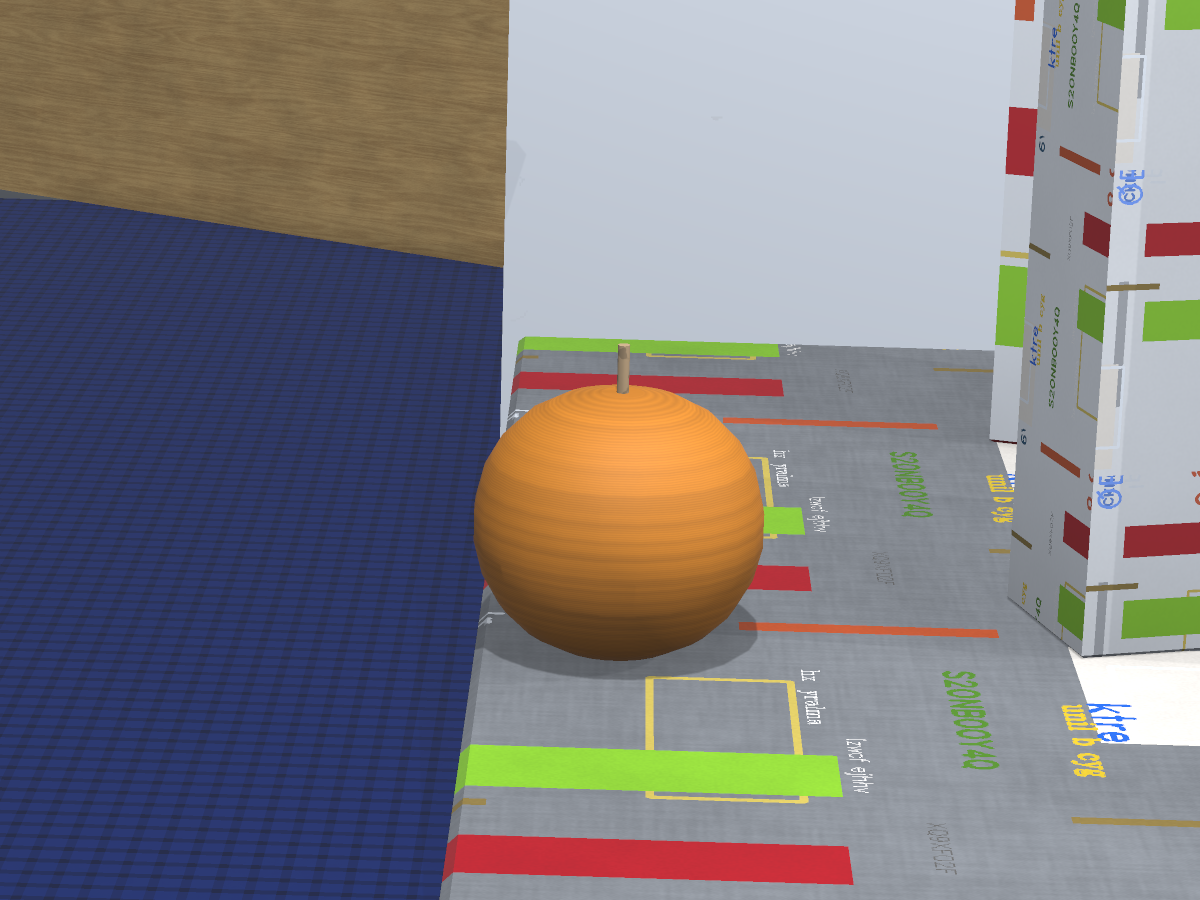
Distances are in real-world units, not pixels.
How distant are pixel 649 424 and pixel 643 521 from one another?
0.022 metres

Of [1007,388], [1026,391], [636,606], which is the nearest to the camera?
[636,606]

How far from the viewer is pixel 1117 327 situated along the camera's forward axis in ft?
2.452

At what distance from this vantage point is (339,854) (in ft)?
9.435

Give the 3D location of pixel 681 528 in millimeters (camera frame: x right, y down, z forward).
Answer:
(16, 16, 729)

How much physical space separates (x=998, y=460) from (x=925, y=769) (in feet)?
0.741

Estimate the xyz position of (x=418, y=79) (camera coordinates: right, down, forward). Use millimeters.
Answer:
(-247, -504, 4912)

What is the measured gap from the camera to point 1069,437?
76.6cm

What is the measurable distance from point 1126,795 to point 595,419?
13.3cm

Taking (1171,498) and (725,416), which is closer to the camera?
(1171,498)

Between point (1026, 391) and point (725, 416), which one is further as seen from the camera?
point (725, 416)

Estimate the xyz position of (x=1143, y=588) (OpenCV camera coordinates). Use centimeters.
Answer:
(11.5, 2.9, 76.6)

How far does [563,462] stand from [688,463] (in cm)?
2.5

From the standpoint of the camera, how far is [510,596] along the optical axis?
2.434 ft

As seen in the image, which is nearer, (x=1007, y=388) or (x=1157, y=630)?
(x=1157, y=630)

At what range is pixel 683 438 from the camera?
73.6 centimetres

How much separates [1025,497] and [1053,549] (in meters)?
0.018

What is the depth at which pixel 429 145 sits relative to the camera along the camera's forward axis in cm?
492.7

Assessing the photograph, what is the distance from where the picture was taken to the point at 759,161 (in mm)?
1176

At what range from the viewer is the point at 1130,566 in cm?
76.3

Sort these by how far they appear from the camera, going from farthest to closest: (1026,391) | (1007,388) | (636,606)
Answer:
1. (1007,388)
2. (1026,391)
3. (636,606)

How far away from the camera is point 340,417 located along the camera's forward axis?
4145mm

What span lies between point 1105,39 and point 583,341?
308mm
